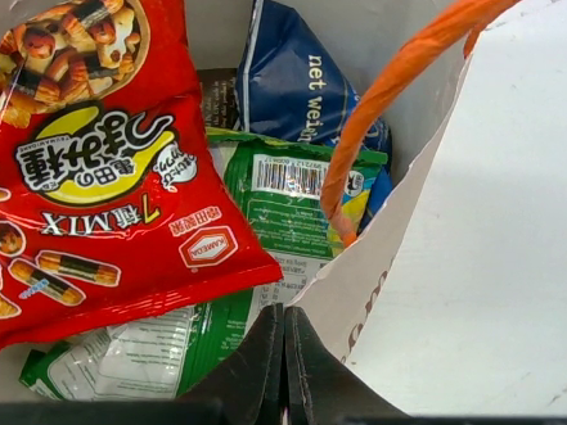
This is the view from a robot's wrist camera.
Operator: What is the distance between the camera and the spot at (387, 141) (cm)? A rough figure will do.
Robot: 24 cm
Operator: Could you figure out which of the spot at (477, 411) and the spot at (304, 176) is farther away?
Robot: The spot at (477, 411)
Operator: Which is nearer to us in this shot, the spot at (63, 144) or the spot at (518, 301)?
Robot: The spot at (63, 144)
